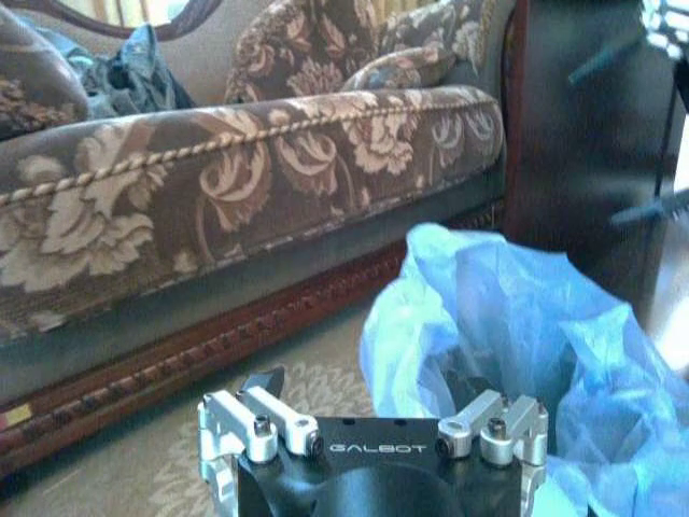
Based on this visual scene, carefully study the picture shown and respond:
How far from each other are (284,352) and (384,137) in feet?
1.544

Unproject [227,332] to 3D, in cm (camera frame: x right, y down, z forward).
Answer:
(-25.6, 10.9, 73.2)

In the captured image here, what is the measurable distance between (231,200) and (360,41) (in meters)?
1.102

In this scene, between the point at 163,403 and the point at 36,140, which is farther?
the point at 163,403

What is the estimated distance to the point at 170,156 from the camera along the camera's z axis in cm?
58.8

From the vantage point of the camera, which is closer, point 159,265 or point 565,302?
point 565,302

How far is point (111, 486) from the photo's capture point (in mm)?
618

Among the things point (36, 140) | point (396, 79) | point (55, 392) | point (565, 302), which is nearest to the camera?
point (565, 302)

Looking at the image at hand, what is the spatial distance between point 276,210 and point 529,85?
0.504 meters

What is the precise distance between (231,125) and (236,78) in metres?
0.682

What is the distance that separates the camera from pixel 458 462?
126 millimetres

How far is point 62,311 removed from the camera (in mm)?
514

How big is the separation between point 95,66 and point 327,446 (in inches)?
49.00

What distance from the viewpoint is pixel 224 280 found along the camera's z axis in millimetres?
721

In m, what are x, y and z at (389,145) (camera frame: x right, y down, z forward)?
(0.095, -0.212, 0.846)

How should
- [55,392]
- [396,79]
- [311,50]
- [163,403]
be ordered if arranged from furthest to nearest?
[311,50] > [396,79] > [163,403] > [55,392]

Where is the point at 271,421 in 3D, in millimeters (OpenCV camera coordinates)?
(-32, 49, 142)

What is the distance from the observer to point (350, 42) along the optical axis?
1.477m

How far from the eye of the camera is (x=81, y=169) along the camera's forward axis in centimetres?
52.2

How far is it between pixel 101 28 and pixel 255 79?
1.815 ft

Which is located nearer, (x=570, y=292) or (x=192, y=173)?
(x=570, y=292)

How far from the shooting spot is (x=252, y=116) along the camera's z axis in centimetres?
68.3

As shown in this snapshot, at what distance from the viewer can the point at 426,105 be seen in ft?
3.078
